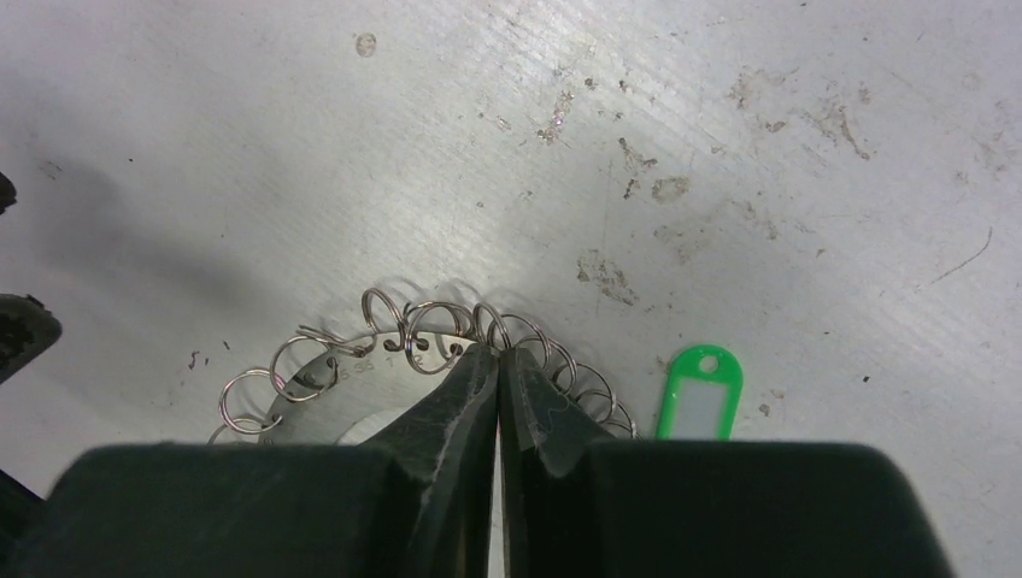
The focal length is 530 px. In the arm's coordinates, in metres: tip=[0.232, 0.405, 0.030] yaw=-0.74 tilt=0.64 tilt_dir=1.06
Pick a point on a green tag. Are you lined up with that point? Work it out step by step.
Green tag: pixel (704, 379)
Going straight down, the gripper lands at: (508, 328)
Gap right in the image ≈ 0.062 m
Gap up in the image ≈ -0.014 m
Image right, in the arm's axes = (cos(yaw), sin(yaw)) = (cos(-0.74), sin(-0.74)) = (0.738, -0.674)
Image up, in the arm's axes = (-sin(yaw), cos(yaw)) = (0.674, 0.738)
Move = gap right × image right + gap up × image up = 0.062 × (0.738, -0.674) + (-0.014) × (0.674, 0.738) = (0.036, -0.052) m
New position = tip + move = (0.232, 0.405) + (0.036, -0.052) = (0.268, 0.353) m
Distance to move = √(0.036² + (-0.052)²) = 0.063 m
Lined up (within 0.02 m)? 0.063 ≥ 0.02, so no
